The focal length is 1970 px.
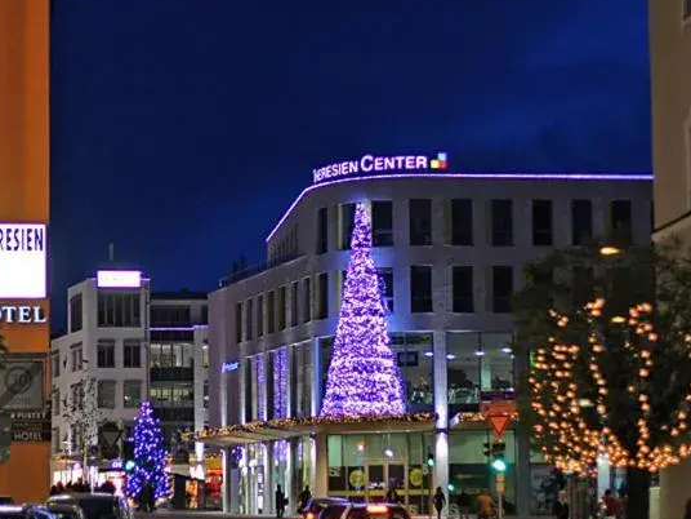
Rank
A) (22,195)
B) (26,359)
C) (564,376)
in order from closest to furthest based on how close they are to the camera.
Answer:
(564,376) < (26,359) < (22,195)

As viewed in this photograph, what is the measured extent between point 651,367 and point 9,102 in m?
37.0

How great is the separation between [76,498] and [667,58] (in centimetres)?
2148

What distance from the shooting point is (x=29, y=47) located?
2393 inches

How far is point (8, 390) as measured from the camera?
149ft

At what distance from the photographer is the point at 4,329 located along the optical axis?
59.2 metres

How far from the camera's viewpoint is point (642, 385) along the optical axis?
27016 mm

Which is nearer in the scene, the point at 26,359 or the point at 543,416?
the point at 543,416

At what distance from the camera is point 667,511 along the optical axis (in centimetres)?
5019

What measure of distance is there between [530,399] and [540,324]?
1852 mm

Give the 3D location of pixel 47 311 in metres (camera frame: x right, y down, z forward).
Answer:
(-9.01, 1.58, 59.14)

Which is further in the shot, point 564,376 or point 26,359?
point 26,359

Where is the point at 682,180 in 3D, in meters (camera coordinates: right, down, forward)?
(8.41, -1.98, 49.75)

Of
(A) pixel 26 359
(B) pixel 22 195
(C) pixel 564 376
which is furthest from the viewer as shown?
(B) pixel 22 195

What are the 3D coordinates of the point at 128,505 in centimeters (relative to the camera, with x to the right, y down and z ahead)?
(-432, 489, 3909)

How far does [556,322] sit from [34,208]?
36.1 m

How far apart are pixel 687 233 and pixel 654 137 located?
3.81 metres

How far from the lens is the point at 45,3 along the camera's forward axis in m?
60.9

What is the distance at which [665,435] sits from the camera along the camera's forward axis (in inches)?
1065

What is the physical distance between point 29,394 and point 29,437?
234 centimetres

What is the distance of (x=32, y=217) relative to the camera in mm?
61165

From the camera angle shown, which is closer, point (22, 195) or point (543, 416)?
point (543, 416)

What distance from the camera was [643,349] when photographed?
88.5 feet
